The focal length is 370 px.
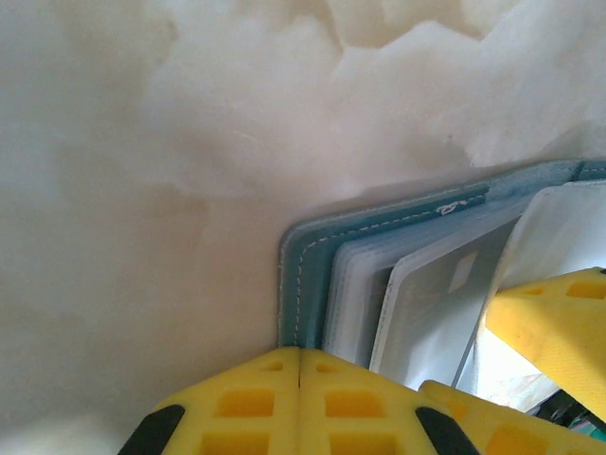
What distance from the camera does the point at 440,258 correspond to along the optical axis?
8.9cm

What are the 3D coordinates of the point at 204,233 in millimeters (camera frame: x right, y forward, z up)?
(-16, 65, 0)

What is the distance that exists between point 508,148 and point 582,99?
1.18 inches

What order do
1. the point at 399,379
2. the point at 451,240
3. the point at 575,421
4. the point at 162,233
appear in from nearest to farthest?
the point at 162,233
the point at 451,240
the point at 399,379
the point at 575,421

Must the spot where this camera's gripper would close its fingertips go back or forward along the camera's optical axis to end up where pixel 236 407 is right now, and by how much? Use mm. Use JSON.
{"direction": "back", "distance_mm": 21}

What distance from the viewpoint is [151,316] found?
6.9 centimetres

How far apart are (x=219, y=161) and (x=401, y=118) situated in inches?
1.51

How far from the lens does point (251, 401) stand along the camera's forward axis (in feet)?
0.239

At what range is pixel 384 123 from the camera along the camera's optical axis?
73 mm

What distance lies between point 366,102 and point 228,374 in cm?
6.0

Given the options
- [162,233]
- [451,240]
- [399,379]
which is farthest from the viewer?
[399,379]

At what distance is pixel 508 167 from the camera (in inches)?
4.07

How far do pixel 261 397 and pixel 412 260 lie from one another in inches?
1.67

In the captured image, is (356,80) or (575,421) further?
(575,421)

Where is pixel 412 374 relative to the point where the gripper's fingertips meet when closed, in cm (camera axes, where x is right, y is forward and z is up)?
(3.5, 2.1, -1.0)

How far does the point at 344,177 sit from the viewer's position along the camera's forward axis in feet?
0.247

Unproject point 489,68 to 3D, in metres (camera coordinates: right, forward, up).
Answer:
(0.042, 0.080, 0.035)

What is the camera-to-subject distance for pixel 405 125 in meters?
0.076

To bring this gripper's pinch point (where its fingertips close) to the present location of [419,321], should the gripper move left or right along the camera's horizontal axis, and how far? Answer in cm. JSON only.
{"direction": "right", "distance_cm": 3.2}

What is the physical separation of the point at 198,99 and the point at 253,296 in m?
0.042

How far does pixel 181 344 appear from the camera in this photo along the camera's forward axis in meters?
0.076

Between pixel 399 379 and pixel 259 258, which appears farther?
pixel 399 379

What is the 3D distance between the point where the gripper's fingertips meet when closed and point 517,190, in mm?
77

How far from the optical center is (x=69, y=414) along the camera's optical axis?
7.0 centimetres

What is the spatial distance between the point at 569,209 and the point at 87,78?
0.141 meters

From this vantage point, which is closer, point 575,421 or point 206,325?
point 206,325

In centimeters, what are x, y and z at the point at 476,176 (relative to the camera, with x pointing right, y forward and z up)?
(4.8, 9.8, 1.4)
